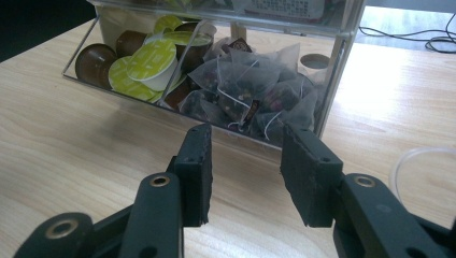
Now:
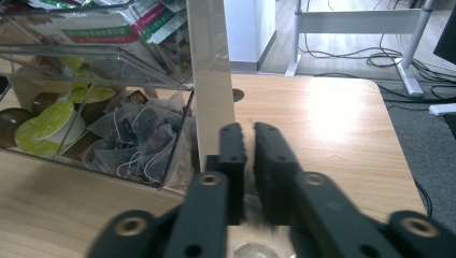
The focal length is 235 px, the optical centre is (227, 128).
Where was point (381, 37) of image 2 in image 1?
[448, 17]
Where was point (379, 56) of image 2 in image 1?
[441, 40]
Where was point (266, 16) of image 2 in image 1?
out of view
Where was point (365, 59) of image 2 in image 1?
[424, 42]
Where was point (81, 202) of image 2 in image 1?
[167, 156]
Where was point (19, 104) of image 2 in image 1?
[104, 41]
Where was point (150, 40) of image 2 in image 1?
out of view
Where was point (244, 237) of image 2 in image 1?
hidden
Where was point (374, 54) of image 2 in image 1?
[436, 37]
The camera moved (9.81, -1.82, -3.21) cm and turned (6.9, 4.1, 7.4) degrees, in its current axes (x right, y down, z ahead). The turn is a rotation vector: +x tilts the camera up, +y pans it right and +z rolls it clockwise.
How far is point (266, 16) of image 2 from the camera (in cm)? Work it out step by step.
Same point in image 1: out of view, so can't triangulate
Depth by eye ≈ 195.9 cm
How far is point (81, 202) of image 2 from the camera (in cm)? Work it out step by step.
Same point in image 1: (167, 156)
Lens distortion: small
Corrected for the turn = (167, 156) rotated by (-6.9, -4.1, -7.4) degrees = (153, 195)
Shift in x = 153 - 81 = 72 px
Pixels from centre = 153 - 227 = -74 px
Depth = (focal length * move right - pixels from centre * move ahead) / shift = (235 * 9.81 - (-74) * (-3.21)) / 72 = (2305.35 - 237.54) / 72 = 2067.81 / 72 = 28.7 cm
